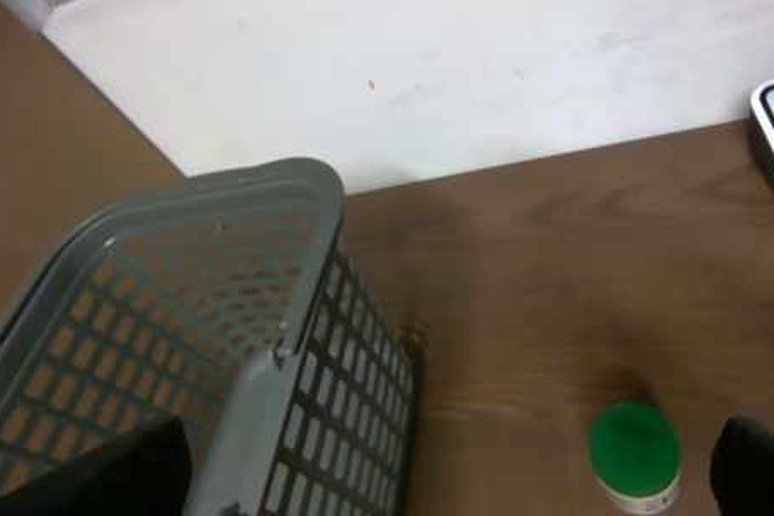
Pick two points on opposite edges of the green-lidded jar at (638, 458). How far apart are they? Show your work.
True size ~ 6.2 cm
Edges: (593, 465), (677, 453)
Size in the image = sqrt((677 - 593)**2 + (465 - 453)**2) = 85 px
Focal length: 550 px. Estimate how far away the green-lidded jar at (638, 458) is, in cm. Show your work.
Depth = focal length * true size / size in the image = 550 * 6.2 / 85 = 40.1 cm
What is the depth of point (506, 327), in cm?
60.3
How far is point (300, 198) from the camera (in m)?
0.44
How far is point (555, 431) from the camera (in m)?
0.52
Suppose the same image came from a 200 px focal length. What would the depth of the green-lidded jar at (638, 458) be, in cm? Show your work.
Depth = focal length * true size / size in the image = 200 * 6.2 / 85 = 14.6 cm
